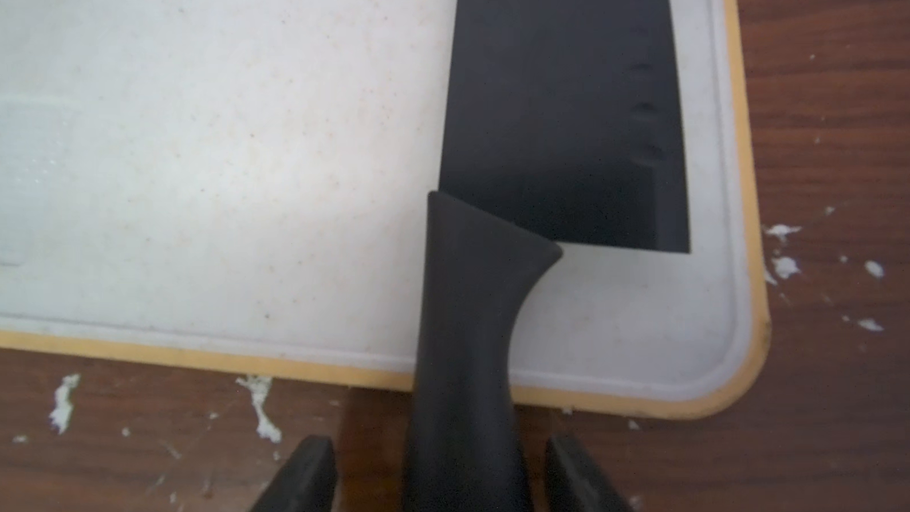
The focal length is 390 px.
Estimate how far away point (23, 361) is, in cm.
11.5
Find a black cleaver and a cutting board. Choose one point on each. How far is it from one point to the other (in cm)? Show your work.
Black cleaver: pixel (564, 146), depth ≈ 11.7 cm
Cutting board: pixel (164, 175), depth ≈ 12.3 cm
Gap across the image ≈ 12.6 cm
Depth gap = 12.3 − 11.7 = 0.6 cm
Distance = √(gap across the image² + depth gap²) = √(12.6² + 0.6²) = 12.6 cm
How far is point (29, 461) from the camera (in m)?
0.109
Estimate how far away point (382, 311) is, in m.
0.111
